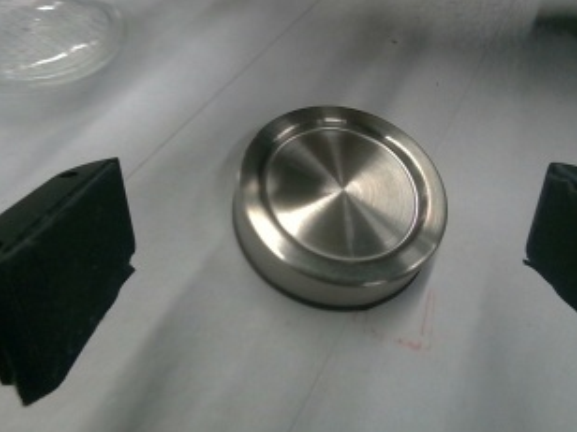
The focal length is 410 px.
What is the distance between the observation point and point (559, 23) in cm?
24.2

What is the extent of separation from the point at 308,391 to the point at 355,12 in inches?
7.60

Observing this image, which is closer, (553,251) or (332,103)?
(553,251)

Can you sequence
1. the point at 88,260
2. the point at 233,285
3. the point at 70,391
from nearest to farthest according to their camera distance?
the point at 88,260, the point at 70,391, the point at 233,285

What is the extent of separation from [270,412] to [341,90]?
138 mm

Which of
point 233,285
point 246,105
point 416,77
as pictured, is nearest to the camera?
point 233,285

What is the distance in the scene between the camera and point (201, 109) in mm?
171

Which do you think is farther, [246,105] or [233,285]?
[246,105]

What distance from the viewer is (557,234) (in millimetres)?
77

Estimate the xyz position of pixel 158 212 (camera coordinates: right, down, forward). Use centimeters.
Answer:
(-4.5, -0.1, 14.4)

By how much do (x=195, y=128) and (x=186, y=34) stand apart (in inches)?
2.29

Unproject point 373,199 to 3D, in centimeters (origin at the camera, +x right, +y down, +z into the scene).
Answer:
(2.9, -0.6, 13.7)

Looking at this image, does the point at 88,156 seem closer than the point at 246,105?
Yes

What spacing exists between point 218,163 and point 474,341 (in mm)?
112

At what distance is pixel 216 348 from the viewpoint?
0.12 m

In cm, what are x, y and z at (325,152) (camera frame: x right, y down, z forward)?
(1.3, -2.3, 14.3)

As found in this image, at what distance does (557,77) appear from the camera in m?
0.21

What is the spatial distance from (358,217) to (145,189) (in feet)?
0.25

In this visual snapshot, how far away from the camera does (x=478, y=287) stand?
0.14 meters

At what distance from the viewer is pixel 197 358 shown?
0.399 feet

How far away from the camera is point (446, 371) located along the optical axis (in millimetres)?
128

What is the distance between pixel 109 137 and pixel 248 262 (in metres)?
0.07

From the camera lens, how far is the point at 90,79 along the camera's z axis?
0.17 m
